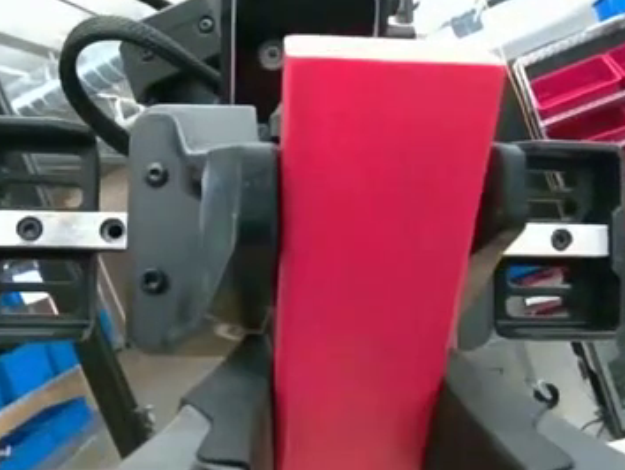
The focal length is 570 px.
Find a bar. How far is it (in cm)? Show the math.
Location: (369, 257)
Edge pixels: (279, 274), (463, 280)
Apparent size = √((463 − 279)² + (280 − 274)²) = 184 px
Physical size ≈ 2.7 cm
Depth = focal length × physical size / apparent size = 570 × 2.7 / 184 = 8.4 cm
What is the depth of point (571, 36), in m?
4.195
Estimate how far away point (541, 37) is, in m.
4.302
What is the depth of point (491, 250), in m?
0.087
